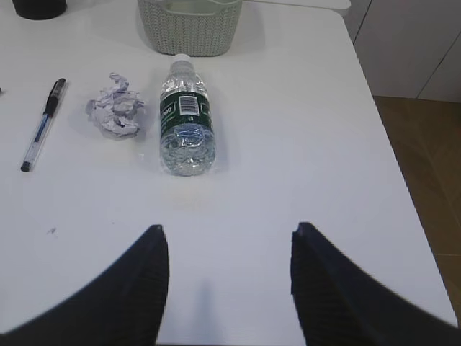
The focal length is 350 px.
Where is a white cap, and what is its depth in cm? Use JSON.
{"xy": [180, 57], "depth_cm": 47.8}
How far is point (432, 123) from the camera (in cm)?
167.1
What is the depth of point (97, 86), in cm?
48.8
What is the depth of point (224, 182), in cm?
41.0
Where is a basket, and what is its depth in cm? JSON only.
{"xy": [194, 28], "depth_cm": 50.7}
